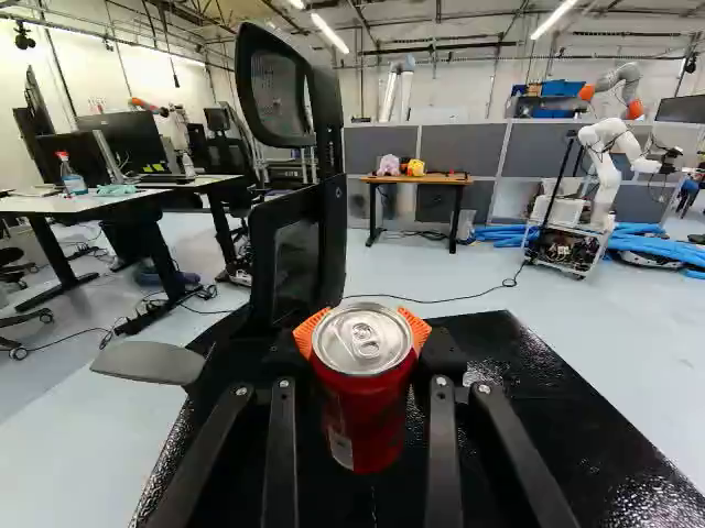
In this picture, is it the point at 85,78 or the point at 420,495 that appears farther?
the point at 85,78

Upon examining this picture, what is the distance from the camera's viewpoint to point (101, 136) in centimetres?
150.0

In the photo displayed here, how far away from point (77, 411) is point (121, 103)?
22.918 feet

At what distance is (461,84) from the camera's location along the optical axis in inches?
242.21

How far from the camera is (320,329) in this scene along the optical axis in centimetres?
15.2

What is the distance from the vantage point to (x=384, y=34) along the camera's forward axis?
6.029 m

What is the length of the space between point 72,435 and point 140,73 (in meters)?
7.493

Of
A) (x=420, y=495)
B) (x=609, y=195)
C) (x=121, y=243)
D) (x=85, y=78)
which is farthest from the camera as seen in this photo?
(x=85, y=78)

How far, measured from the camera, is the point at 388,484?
22.5 centimetres

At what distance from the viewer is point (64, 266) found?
202.3 centimetres

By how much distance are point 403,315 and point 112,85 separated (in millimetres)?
7986

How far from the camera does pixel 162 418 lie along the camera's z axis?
1095 millimetres

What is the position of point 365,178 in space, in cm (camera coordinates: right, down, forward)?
(1.6, -95.0, 254.1)

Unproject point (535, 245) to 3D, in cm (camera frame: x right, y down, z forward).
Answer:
(152.3, -27.3, 231.4)

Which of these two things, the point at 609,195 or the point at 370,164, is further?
the point at 370,164

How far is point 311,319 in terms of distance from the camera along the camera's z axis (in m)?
0.175

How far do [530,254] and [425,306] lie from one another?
1.258 meters

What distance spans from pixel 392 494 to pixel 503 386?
6.95 inches

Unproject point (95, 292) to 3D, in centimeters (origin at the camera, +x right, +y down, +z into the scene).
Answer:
(-212.5, 12.1, 202.7)

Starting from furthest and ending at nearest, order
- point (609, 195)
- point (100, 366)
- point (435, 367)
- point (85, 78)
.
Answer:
point (85, 78) → point (609, 195) → point (100, 366) → point (435, 367)

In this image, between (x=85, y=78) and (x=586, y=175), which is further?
(x=85, y=78)

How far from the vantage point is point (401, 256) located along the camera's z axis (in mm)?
2641

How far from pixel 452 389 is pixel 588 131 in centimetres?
256.5
